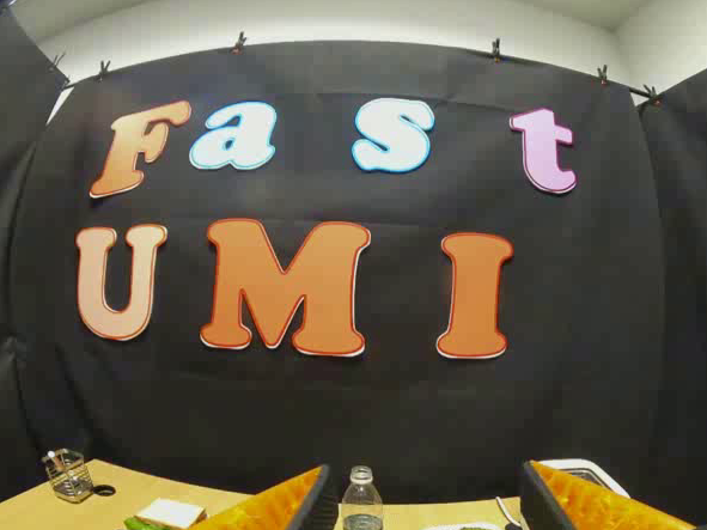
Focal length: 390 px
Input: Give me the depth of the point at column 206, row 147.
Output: 33.0 inches.
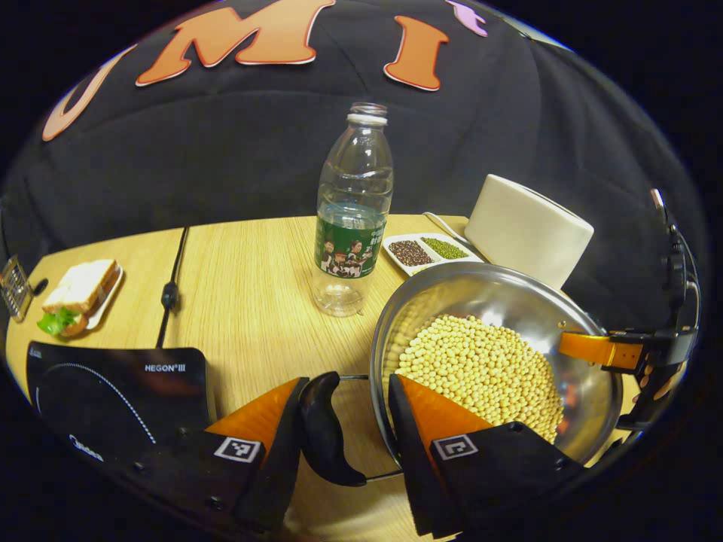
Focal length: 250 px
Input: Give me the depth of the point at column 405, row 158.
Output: 19.2 inches.
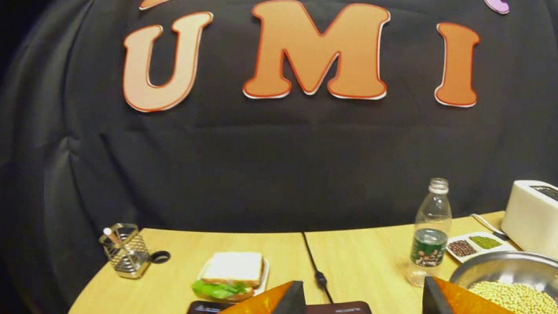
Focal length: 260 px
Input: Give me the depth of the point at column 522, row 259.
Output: 9.0 inches.
